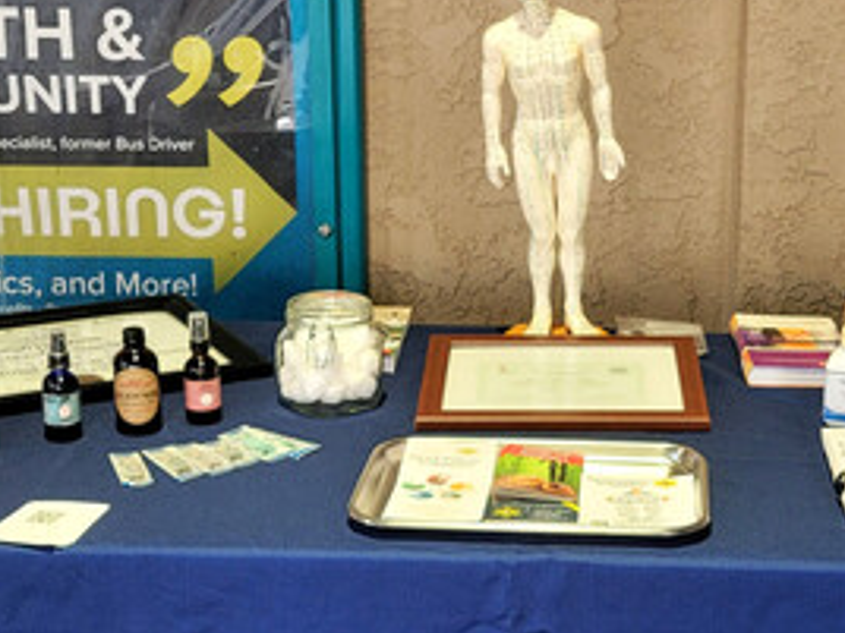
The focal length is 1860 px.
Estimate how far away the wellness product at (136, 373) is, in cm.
200.3
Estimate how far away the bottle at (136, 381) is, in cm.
200.3
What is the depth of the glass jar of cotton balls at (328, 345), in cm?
209.3
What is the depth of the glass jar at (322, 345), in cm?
209.3
